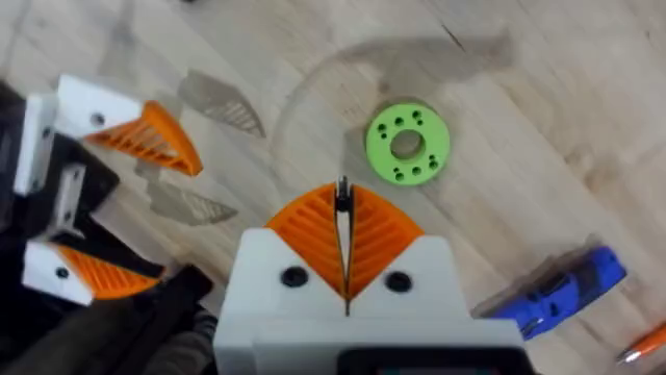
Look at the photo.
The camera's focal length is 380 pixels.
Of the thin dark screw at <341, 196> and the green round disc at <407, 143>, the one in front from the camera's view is the thin dark screw.
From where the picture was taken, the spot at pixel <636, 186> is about 0.424 m away.
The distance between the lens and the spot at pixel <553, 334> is 0.488 m.
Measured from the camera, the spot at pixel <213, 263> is 0.483 m away.
